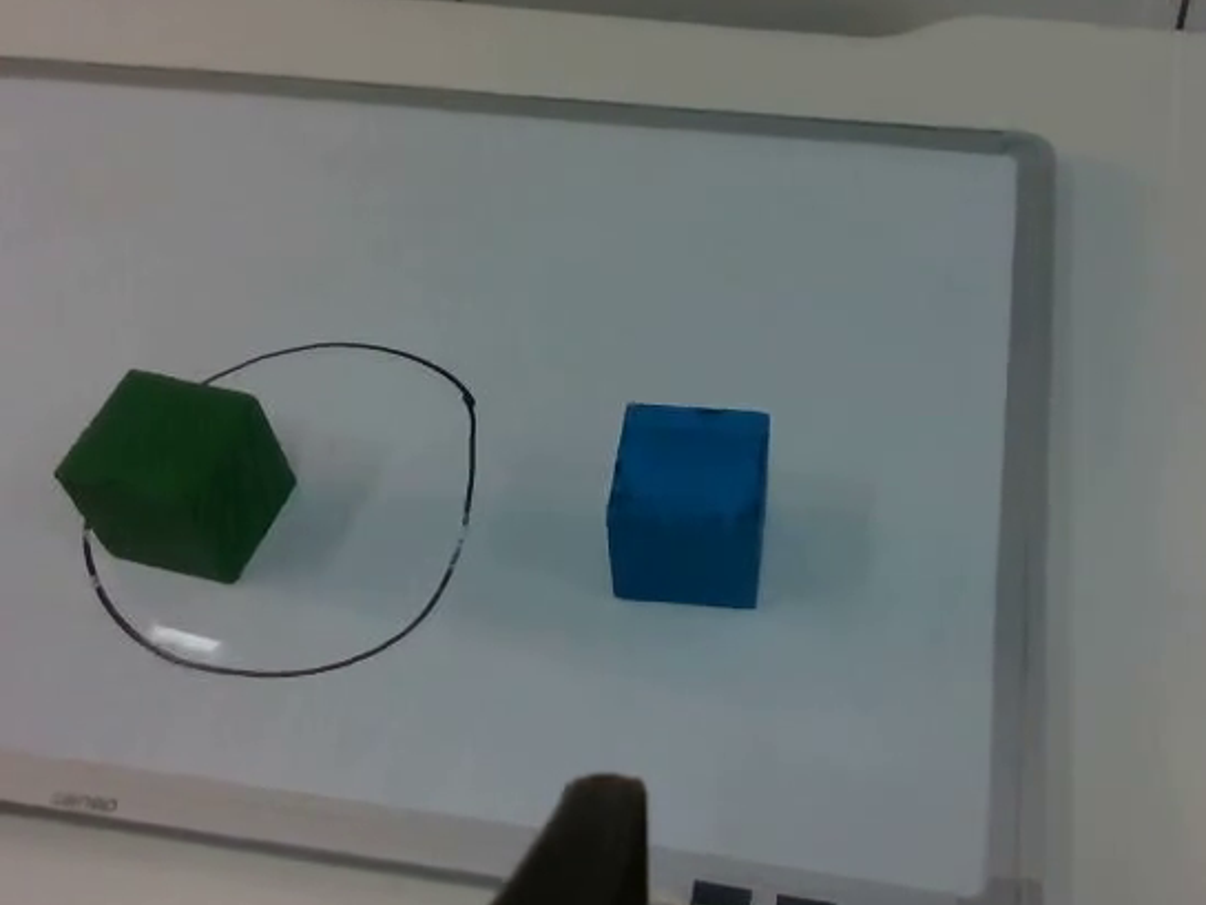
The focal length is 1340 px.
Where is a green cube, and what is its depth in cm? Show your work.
Position in the image: (178, 474)
Endpoints: (126, 557), (230, 390)
Size in the image = sqrt((230 - 126)^2 + (557 - 390)^2) = 197 px
Actual size: about 7.2 cm
Depth = focal length * actual size / size in the image = 1340 * 7.2 / 197 = 49.0 cm
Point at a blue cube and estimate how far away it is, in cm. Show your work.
Position in the image: (693, 463)
Endpoints: (679, 603), (693, 407)
Size in the image = sqrt((693 - 679)^2 + (603 - 407)^2) = 196 px
Actual size: about 6.9 cm
Depth = focal length * actual size / size in the image = 1340 * 6.9 / 196 = 47.2 cm
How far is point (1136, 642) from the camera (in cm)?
46.3
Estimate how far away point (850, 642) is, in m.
0.461
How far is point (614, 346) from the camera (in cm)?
55.7
